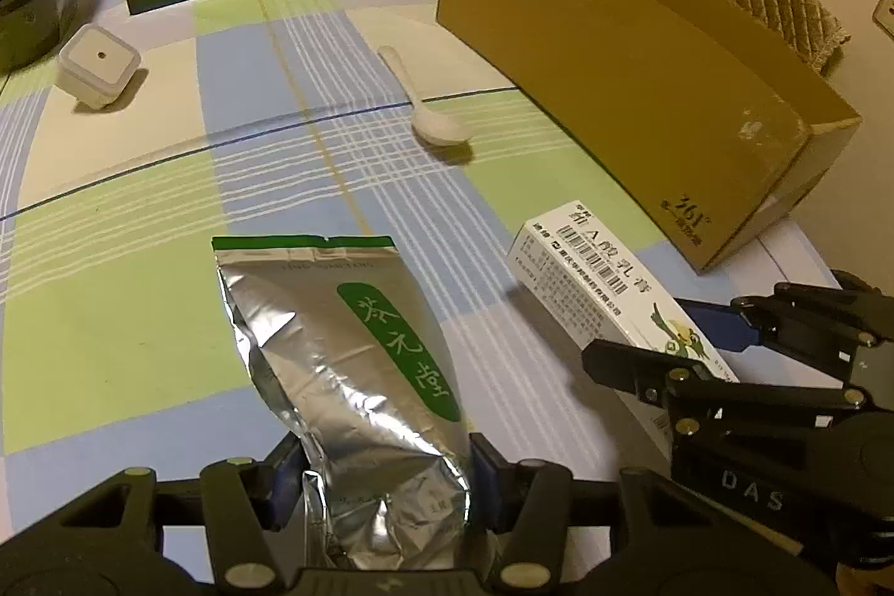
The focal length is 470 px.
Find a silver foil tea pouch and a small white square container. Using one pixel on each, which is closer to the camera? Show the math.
Silver foil tea pouch: pixel (339, 338), depth ≈ 13.7 cm
Small white square container: pixel (98, 64), depth ≈ 26.3 cm
Comparison: 13.7 < 26.3
Closer to the camera: silver foil tea pouch
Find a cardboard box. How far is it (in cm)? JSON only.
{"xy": [591, 283], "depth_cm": 17.4}
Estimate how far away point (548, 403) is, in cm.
20.6
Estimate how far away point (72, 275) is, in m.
0.22
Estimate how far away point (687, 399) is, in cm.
12.4
